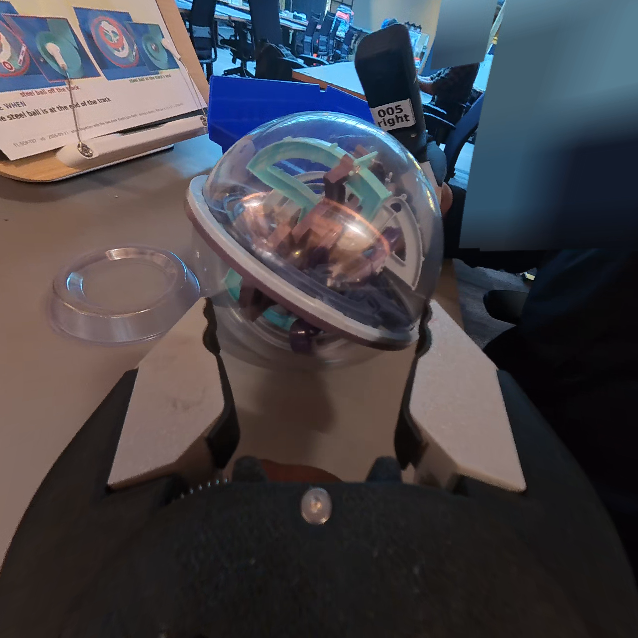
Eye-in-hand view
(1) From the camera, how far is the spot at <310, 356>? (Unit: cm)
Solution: Estimated at 12.4 centimetres.
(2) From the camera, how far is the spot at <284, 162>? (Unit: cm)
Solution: Estimated at 11.8 centimetres.
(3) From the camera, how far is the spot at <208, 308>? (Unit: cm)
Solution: Estimated at 12.0 centimetres.
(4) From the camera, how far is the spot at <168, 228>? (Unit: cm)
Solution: Estimated at 29.5 centimetres.
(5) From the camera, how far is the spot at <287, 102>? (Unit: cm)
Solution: Estimated at 48.6 centimetres.
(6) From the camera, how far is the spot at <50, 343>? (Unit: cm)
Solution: Estimated at 18.5 centimetres.
